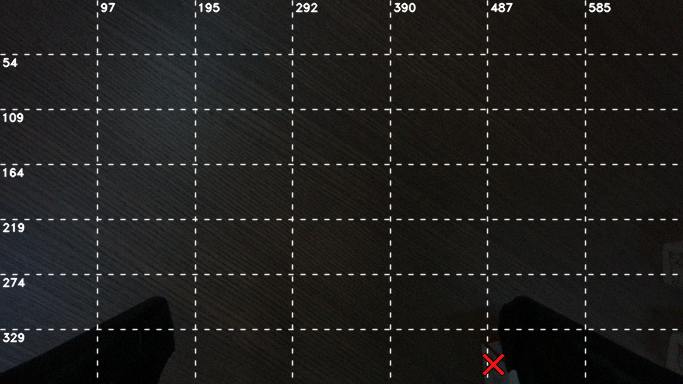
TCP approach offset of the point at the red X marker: 2.9 inches
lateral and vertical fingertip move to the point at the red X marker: 3.7 inches right / 4.6 inches down
